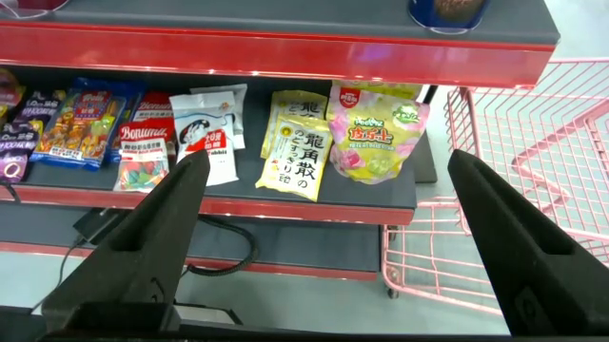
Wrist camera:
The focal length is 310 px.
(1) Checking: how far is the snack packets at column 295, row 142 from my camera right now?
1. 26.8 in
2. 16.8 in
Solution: 1
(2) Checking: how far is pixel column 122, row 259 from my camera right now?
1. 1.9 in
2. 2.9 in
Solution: 2
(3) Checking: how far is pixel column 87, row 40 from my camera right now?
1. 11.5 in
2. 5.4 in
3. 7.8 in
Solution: 1
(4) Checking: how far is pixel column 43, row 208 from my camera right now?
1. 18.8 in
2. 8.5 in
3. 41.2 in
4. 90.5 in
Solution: 3
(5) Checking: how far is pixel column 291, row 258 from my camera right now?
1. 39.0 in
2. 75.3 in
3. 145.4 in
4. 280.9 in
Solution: 1
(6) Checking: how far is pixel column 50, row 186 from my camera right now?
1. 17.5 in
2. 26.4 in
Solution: 2
